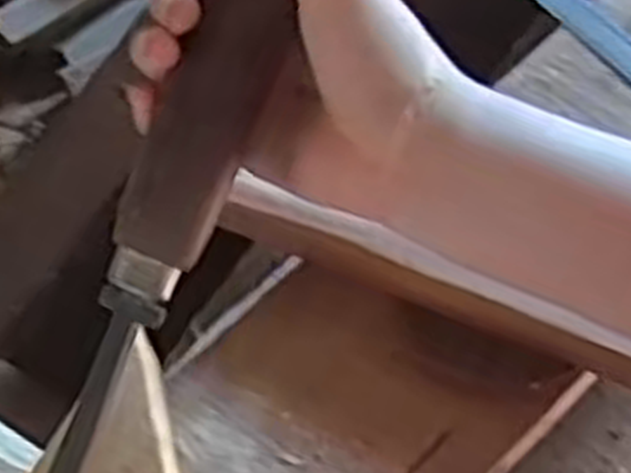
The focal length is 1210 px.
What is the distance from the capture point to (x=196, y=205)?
1.270ft

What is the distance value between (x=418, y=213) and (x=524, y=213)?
33 millimetres

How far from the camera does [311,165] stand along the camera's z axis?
1.272 feet

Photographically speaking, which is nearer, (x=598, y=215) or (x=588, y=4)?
(x=598, y=215)

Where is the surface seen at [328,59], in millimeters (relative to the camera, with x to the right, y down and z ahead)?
(4, -54, 370)

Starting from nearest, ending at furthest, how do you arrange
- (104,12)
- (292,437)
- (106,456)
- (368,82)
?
(368,82) < (106,456) < (292,437) < (104,12)

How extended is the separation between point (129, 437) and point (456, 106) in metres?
0.165

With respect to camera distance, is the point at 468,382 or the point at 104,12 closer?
the point at 468,382

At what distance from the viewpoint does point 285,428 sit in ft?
1.805

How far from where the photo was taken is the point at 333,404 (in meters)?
0.554

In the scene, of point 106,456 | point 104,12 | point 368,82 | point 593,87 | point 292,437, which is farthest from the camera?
point 104,12

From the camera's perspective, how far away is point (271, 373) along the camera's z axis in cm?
56.2

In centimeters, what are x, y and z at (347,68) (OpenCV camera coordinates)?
(1.0, -5.1, 36.7)

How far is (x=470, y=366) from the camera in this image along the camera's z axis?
0.553 m

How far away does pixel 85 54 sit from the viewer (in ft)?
3.325

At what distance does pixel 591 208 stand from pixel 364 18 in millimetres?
93

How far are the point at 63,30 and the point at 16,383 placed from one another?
0.302 metres

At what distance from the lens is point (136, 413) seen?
430mm

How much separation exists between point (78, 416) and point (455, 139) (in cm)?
16.5

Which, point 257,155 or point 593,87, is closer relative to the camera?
point 257,155

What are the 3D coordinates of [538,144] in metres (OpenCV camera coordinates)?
(0.071, -0.029, 0.381)

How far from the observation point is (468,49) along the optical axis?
1.272 m

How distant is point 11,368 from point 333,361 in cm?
54.7
